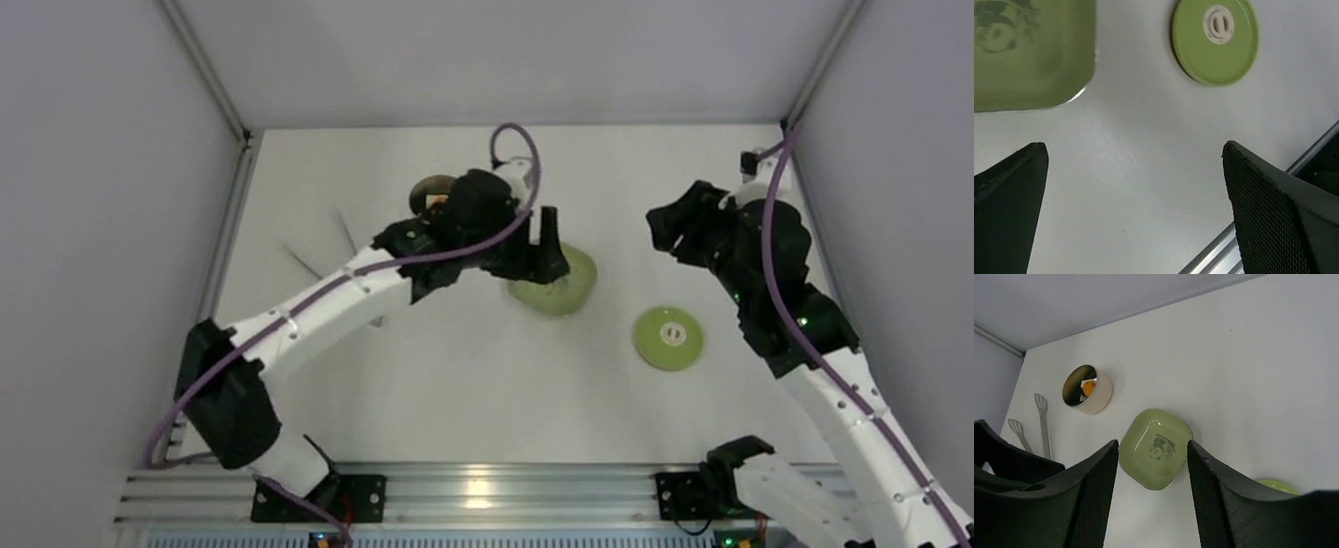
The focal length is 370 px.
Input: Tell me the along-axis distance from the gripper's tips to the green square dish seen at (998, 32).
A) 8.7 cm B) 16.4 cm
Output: B
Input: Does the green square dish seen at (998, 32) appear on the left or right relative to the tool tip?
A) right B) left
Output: B
